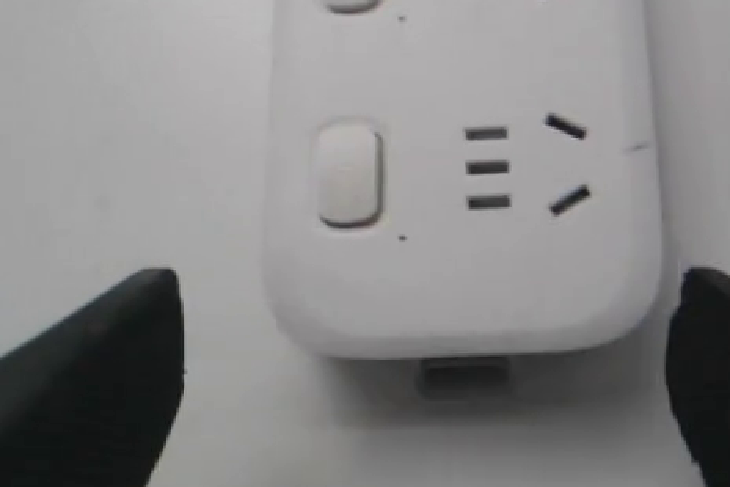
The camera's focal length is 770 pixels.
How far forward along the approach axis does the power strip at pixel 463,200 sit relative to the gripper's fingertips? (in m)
Approx. 0.023 meters

